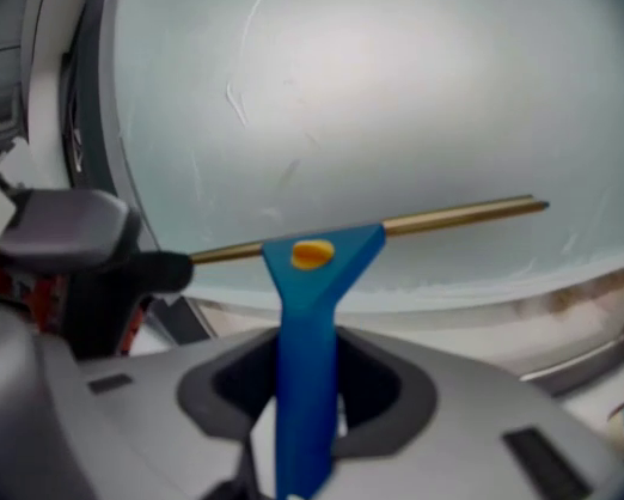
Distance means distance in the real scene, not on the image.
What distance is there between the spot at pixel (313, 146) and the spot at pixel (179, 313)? about 67.6 cm
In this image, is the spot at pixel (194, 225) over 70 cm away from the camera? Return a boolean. false
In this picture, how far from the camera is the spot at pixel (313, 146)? about 20.5 cm
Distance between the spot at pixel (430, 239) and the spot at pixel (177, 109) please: about 48.0 cm
